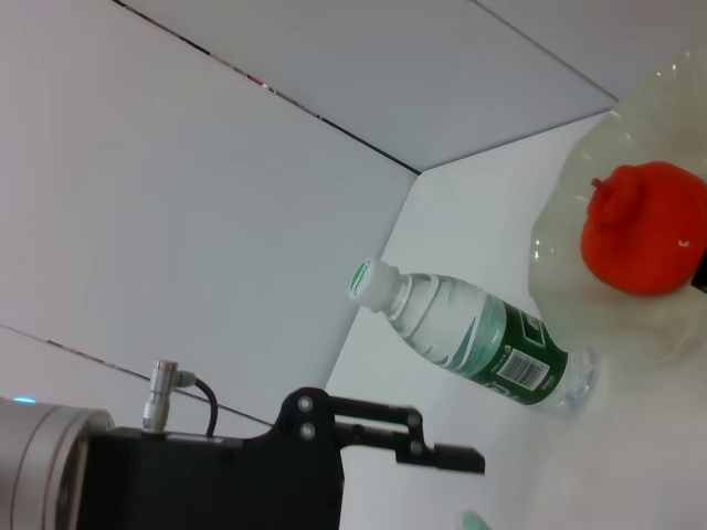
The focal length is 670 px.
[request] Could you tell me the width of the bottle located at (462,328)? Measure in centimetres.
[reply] 5.7 centimetres
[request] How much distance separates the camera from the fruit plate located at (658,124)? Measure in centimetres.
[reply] 47.4 centimetres
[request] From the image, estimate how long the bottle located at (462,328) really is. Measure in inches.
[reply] 7.2 inches
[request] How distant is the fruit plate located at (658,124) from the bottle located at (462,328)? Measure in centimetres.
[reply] 20.5 centimetres
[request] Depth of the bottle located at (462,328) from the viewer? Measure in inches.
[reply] 17.0 inches
